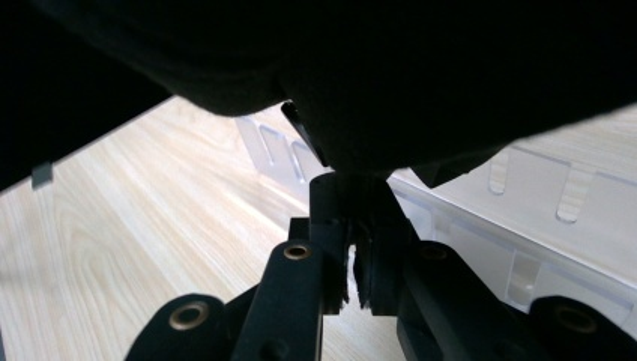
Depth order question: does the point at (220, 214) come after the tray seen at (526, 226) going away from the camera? yes
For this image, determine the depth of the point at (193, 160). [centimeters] approx. 35.2 centimeters
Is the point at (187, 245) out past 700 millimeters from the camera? no
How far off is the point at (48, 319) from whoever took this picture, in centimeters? approx. 24.4 centimeters
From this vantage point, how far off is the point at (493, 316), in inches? approx. 2.1 inches
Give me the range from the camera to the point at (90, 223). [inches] approx. 12.3 inches
